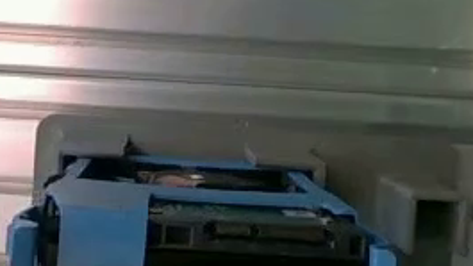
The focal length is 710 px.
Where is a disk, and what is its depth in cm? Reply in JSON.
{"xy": [199, 236], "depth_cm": 21.5}
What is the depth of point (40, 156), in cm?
36.3
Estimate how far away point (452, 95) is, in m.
0.37
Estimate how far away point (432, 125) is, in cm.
36.9
